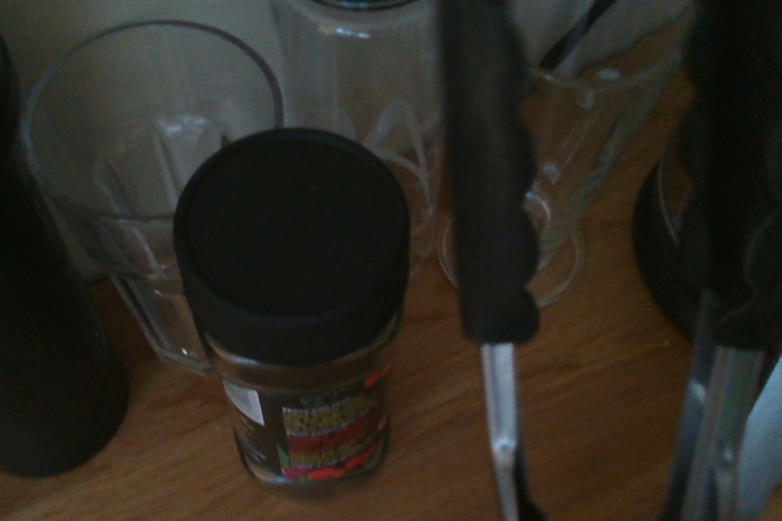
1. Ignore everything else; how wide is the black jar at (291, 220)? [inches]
2.3 inches
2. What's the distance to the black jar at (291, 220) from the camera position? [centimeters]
23.5 centimeters
